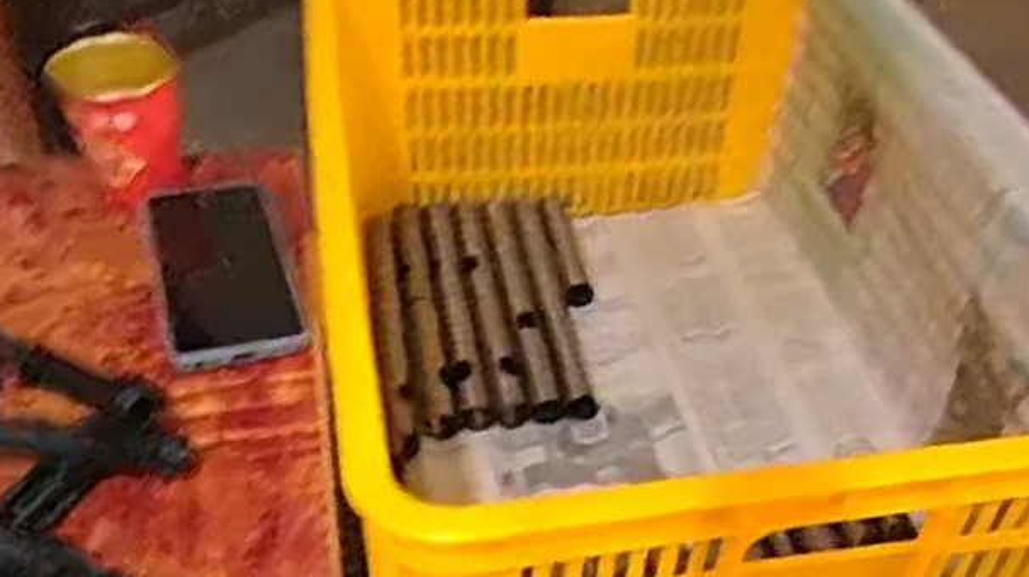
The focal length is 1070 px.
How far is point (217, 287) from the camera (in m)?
0.633
